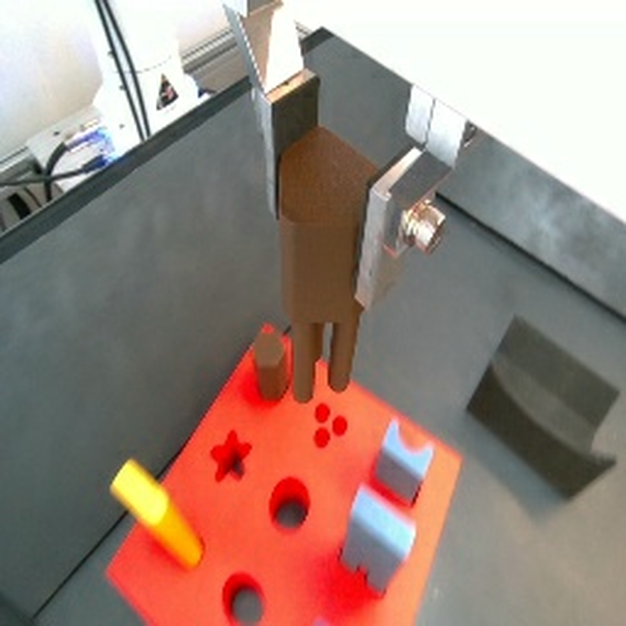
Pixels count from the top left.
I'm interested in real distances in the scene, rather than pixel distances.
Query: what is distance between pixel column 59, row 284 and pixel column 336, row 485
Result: Approx. 11.5 in.
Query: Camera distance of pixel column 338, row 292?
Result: Approx. 5.9 in.
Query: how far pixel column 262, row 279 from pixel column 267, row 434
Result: Approx. 6.0 in.
